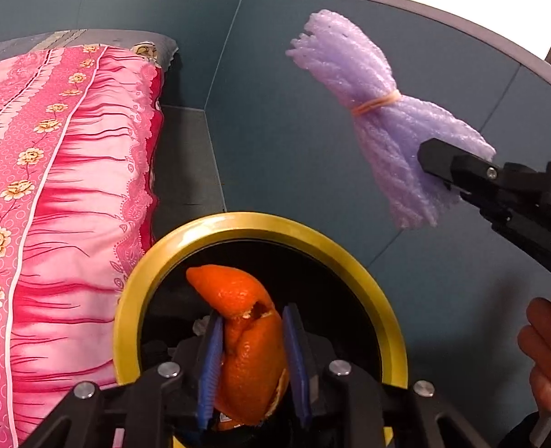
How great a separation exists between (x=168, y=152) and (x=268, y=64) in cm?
65.4

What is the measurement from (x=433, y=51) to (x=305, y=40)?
1.076 ft

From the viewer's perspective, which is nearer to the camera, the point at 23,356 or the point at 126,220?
the point at 23,356

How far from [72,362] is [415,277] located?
42.1cm

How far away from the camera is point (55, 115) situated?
0.39 meters

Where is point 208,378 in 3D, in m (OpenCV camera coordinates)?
(-0.020, 0.046, 0.073)

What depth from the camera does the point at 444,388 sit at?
10.86 inches

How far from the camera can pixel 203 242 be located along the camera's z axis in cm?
26.0

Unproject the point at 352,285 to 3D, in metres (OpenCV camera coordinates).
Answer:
(0.088, 0.068, 0.305)

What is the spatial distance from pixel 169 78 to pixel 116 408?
1756mm

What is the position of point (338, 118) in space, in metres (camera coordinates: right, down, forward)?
(0.127, -0.212, 0.525)

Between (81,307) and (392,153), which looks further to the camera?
(81,307)

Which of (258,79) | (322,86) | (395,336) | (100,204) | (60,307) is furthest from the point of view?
(258,79)

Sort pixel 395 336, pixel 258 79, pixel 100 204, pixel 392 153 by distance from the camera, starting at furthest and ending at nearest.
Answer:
pixel 258 79 > pixel 100 204 > pixel 395 336 > pixel 392 153

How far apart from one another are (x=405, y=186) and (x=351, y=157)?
0.37 metres

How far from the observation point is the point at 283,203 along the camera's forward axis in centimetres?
71.3

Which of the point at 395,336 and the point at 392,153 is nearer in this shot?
the point at 392,153

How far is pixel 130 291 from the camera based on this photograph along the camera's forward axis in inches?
7.41

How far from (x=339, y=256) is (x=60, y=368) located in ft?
1.02

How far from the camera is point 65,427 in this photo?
0.04m

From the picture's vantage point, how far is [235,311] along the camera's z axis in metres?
0.11

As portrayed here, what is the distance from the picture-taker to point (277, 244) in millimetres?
309

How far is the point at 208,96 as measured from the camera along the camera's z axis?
5.239 feet
